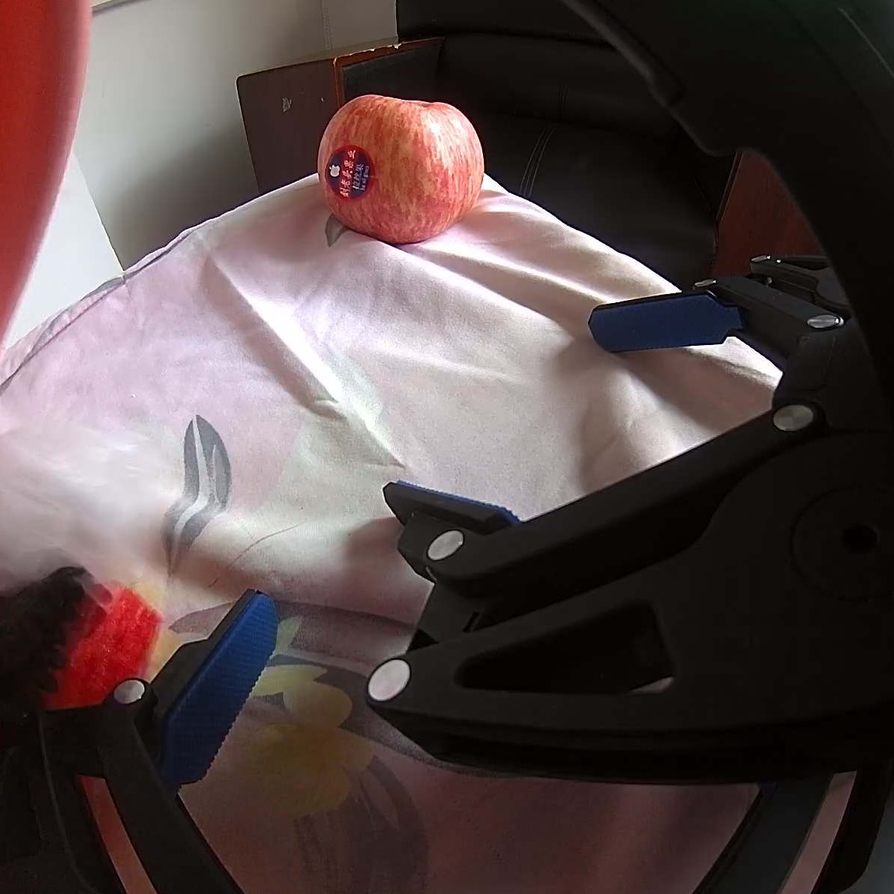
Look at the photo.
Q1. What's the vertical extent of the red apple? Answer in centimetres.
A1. about 7.0 cm

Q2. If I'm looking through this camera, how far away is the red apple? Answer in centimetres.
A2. about 16.9 cm

